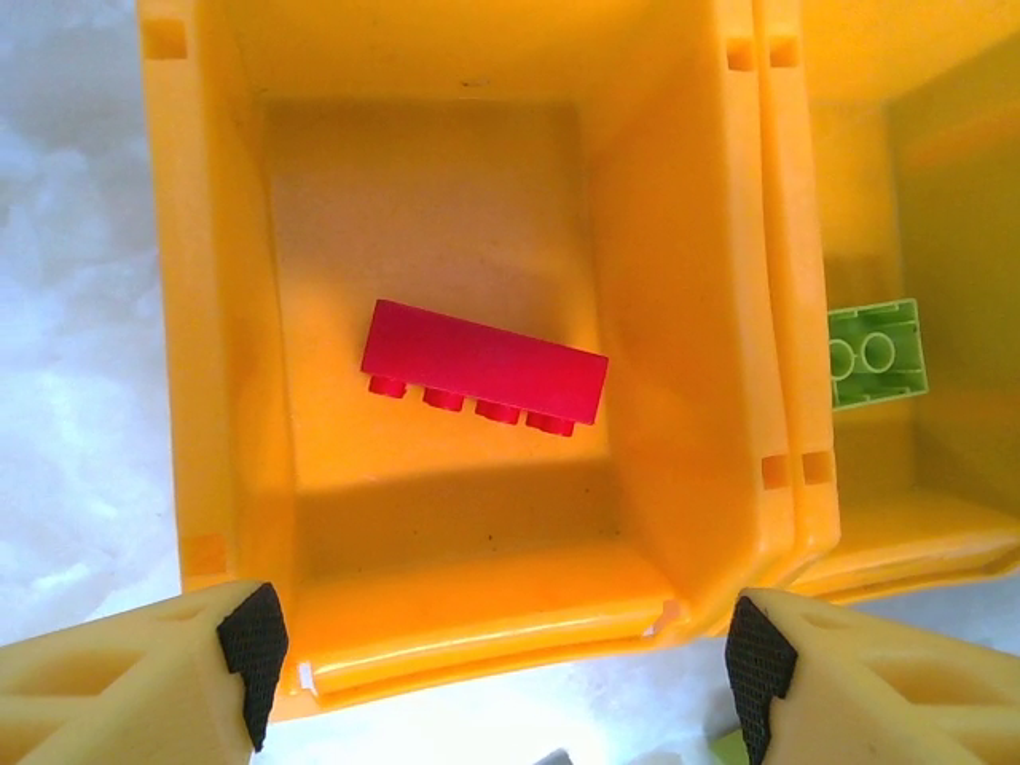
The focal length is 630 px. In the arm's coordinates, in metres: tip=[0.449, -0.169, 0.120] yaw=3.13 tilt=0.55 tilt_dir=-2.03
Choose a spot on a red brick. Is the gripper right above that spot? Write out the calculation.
Red brick: pixel (483, 367)
Where the gripper would land: (418, 510)
Error right in the picture ~ 0.014 m
Error up in the picture ~ 0.042 m
Picture right, in the arm's axes = (cos(yaw), sin(yaw)) = (cos(3.13), sin(3.13)) = (-1.000, 0.012)
Picture up, in the arm's axes = (-sin(yaw), cos(yaw)) = (-0.012, -1.000)
Move = error right * picture right + error up * picture up = 0.014 * (-1.000, 0.012) + 0.042 * (-0.012, -1.000) = (-0.015, -0.042) m
Goal = tip + move = (0.449, -0.169) + (-0.015, -0.042) = (0.434, -0.211) m
Distance to move = sqrt((-0.015)**2 + (-0.042)**2) = 0.045 m
Lined up (within 0.02 m)? 0.045 >= 0.02, so no
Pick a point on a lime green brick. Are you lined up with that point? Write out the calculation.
Lime green brick: pixel (875, 354)
Where the gripper would land: (418, 510)
Error right in the picture ~ 0.149 m
Error up in the picture ~ 0.051 m
Picture right, in the arm's axes = (cos(yaw), sin(yaw)) = (cos(3.13), sin(3.13)) = (-1.000, 0.012)
Picture up, in the arm's axes = (-sin(yaw), cos(yaw)) = (-0.012, -1.000)
Move = error right * picture right + error up * picture up = 0.149 * (-1.000, 0.012) + 0.051 * (-0.012, -1.000) = (-0.150, -0.049) m
Goal = tip + move = (0.449, -0.169) + (-0.150, -0.049) = (0.299, -0.218) m
Distance to move = sqrt((-0.150)**2 + (-0.049)**2) = 0.158 m
Lined up (within 0.02 m)? 0.158 >= 0.02, so no
